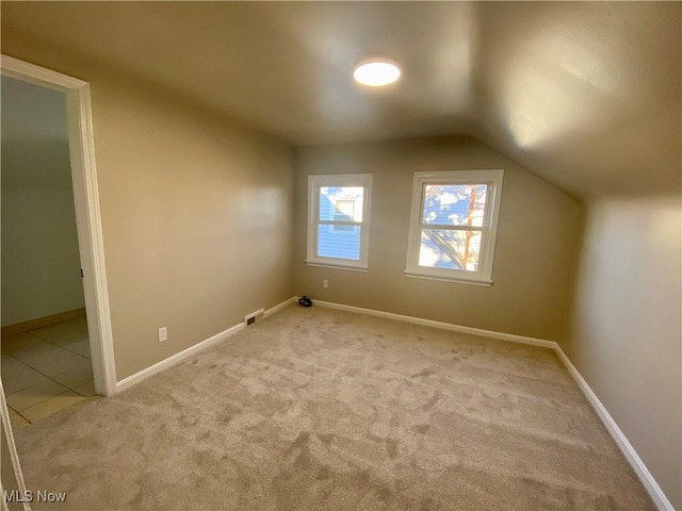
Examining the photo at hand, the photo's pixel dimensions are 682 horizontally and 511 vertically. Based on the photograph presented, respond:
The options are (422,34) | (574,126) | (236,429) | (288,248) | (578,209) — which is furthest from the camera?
(288,248)

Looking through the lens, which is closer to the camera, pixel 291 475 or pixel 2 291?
pixel 291 475

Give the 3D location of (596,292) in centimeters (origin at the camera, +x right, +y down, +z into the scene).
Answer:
(212, 31, 237)

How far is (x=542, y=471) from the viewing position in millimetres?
1597

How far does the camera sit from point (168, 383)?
2.27 m

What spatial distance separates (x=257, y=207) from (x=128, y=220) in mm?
1459

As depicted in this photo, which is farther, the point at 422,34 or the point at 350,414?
the point at 350,414

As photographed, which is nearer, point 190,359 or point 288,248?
point 190,359

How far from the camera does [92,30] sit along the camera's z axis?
1.47 metres

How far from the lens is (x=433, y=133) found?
3.16m

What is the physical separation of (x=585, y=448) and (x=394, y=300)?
2256 mm

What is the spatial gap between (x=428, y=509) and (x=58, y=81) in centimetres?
310

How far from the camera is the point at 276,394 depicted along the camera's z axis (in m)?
2.17

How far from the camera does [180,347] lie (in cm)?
263

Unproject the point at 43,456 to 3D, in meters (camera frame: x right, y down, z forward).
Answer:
(-1.64, 1.11, 1.57)

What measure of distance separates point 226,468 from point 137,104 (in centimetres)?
250

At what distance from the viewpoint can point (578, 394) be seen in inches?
91.0

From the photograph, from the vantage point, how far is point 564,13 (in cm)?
87

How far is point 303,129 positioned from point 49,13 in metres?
2.07

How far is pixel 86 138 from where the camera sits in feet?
6.01

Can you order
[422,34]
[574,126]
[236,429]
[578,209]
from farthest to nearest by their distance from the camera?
[578,209], [236,429], [574,126], [422,34]

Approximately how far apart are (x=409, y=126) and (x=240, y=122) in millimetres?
1751

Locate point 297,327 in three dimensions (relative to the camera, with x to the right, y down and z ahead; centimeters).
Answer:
(-52, 87, 344)
